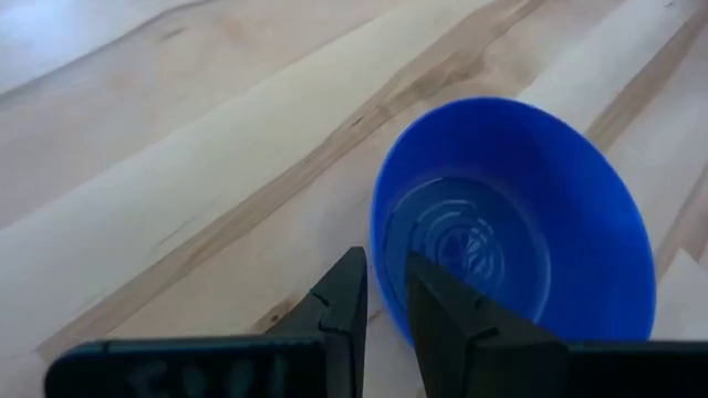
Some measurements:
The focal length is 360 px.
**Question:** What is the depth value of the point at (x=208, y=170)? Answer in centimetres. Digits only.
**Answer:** 15.6

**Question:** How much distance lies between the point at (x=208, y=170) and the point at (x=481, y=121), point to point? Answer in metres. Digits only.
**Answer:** 0.122

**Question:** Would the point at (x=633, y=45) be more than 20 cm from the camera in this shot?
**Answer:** Yes.

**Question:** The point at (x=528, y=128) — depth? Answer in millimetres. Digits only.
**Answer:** 159

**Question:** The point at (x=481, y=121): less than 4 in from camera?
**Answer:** No.

